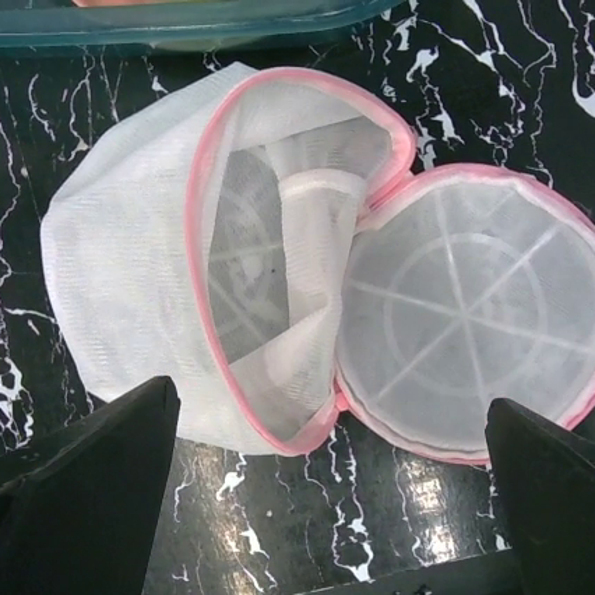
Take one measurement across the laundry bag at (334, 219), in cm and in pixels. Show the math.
Actual span ≈ 18.2 cm
Endpoints: (326, 438), (340, 80)
Span in pixels = √((340 − 326)² + (438 − 80)²) = 358 px
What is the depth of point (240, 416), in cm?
25.8
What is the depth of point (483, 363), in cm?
31.5
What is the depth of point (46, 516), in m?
0.084
